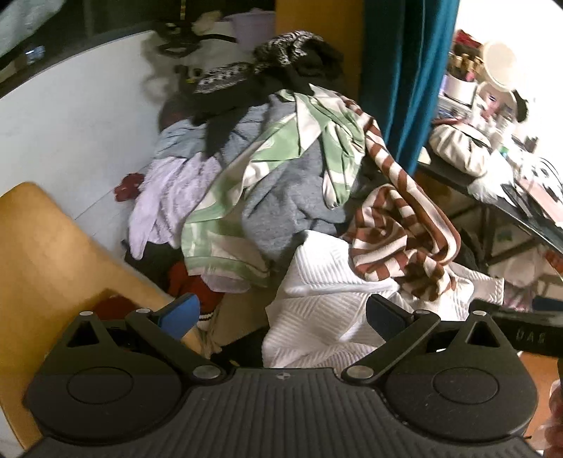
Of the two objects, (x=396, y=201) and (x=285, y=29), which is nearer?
(x=396, y=201)

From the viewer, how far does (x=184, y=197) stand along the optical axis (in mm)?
497

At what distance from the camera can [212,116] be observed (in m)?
0.48

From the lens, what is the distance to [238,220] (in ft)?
1.40

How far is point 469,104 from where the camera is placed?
65.1cm

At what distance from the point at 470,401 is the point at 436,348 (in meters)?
0.04

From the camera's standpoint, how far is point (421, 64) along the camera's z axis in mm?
391

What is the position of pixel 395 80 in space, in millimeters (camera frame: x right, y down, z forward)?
(227, -300, 421)

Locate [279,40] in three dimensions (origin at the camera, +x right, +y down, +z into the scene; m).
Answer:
(-0.004, -0.360, 0.397)

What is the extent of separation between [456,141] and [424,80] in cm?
22.9

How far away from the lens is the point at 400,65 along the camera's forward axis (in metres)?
0.40

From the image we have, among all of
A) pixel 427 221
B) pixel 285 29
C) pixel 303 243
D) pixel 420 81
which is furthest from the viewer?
pixel 285 29

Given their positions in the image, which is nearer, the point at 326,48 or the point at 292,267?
the point at 292,267

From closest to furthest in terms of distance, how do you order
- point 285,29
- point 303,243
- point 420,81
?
point 303,243
point 420,81
point 285,29

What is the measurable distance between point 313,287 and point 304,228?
9.0cm

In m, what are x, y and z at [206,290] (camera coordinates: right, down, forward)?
(-0.145, 0.113, 0.476)

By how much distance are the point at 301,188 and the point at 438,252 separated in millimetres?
206

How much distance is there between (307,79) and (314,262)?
360 millimetres

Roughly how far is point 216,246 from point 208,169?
15.0cm

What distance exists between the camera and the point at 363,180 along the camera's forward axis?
424 mm

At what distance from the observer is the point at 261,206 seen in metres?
0.35

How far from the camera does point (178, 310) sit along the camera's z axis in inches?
4.32

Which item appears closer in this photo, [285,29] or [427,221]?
[427,221]
